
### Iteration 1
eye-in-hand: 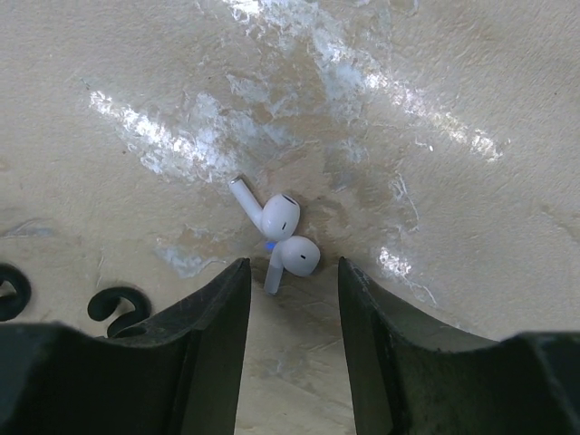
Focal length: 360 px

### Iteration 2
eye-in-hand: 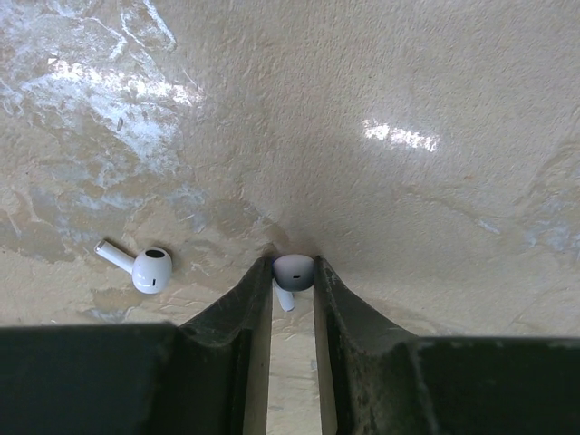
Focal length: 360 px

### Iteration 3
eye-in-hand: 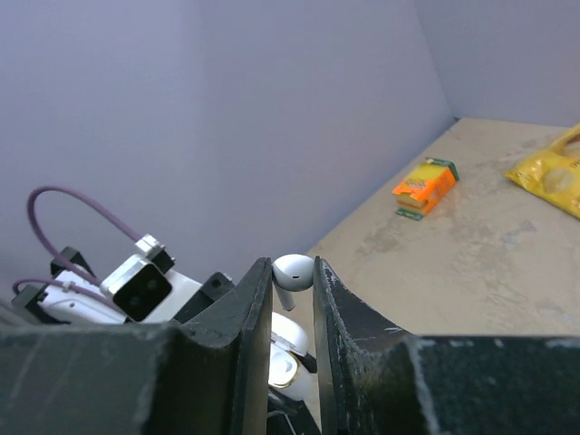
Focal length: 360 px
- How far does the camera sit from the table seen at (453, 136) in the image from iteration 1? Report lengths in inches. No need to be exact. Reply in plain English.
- 5 in from the camera.
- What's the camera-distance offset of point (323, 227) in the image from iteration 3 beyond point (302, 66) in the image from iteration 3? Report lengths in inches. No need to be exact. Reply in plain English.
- Roughly 6 in farther from the camera.
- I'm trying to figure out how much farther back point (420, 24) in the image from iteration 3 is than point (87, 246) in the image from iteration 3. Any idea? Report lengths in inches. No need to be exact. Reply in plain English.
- Roughly 5 in.
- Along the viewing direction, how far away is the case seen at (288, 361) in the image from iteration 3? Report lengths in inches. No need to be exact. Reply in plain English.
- Its depth is about 9 in.
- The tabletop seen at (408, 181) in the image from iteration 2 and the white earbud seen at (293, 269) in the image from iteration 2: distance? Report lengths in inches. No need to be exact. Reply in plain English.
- Roughly 2 in.
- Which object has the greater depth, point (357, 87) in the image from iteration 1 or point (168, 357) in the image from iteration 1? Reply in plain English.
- Point (357, 87) in the image from iteration 1 lies farther out.
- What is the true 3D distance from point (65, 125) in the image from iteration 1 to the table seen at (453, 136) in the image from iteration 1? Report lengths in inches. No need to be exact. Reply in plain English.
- Straight line: 6 in.
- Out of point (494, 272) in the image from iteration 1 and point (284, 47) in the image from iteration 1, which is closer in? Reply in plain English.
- point (284, 47) in the image from iteration 1
